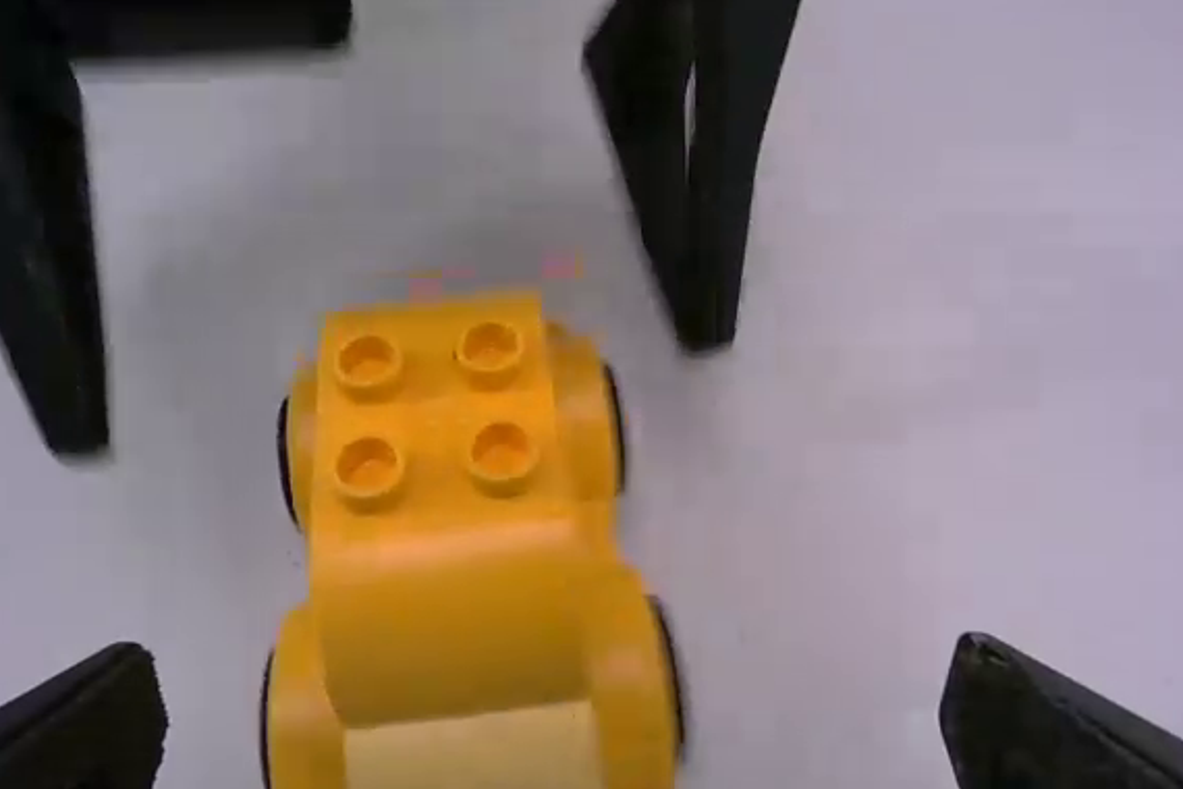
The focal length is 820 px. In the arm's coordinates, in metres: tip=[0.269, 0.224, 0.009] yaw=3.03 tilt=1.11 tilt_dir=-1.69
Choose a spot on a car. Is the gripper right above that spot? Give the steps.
Car: pixel (451, 607)
Going straight down, the gripper lands at: (549, 710)
Gap right in the picture ~ -0.012 m
Gap up in the picture ~ 0.009 m
Picture right, in the arm's axes = (cos(yaw), sin(yaw)) = (cos(3.03), sin(3.03)) = (-0.994, 0.111)
Picture up, in the arm's axes = (-sin(yaw), cos(yaw)) = (-0.111, -0.994)
Move = gap right * picture right + gap up * picture up = -0.012 * (-0.994, 0.111) + 0.009 * (-0.111, -0.994) = (0.011, -0.010) m
New position = tip + move = (0.269, 0.224) + (0.011, -0.010) = (0.280, 0.214) m
Distance to move = sqrt(0.011**2 + (-0.010)**2) = 0.015 m
Lined up (within 0.02 m)? 0.015 < 0.02, so yes
